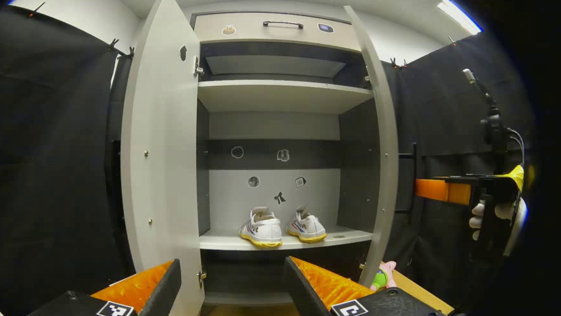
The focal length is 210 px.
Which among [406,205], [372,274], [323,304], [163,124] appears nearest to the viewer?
[323,304]

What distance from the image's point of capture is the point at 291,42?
474mm

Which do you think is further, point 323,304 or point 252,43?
point 252,43

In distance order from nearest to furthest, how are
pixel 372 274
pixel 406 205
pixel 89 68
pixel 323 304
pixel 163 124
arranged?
pixel 323 304
pixel 163 124
pixel 372 274
pixel 89 68
pixel 406 205

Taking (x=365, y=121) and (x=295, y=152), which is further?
(x=295, y=152)

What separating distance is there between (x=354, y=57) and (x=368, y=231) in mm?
569

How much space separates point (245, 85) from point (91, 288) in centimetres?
110.5

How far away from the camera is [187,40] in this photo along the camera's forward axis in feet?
1.083

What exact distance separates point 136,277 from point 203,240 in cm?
42.6

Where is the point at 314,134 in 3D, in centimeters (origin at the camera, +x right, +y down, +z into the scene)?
(12.3, -9.7, 72.6)

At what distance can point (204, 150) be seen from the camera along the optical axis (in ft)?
1.937

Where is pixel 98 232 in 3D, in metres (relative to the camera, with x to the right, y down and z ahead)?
(-0.776, 0.363, 0.566)

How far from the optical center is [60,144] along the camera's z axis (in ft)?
1.418

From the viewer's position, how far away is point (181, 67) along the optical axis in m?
0.313

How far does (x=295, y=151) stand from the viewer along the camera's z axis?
71.5 cm

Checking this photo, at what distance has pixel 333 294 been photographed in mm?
90

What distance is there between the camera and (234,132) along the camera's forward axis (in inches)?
26.89

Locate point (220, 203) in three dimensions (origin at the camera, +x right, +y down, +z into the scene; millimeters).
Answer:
(-205, 178, 672)

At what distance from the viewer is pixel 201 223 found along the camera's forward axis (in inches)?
21.16

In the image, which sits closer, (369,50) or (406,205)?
(369,50)

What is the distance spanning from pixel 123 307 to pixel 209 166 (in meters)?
0.647

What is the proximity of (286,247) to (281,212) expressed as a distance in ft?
0.859

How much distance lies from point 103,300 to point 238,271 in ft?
2.198
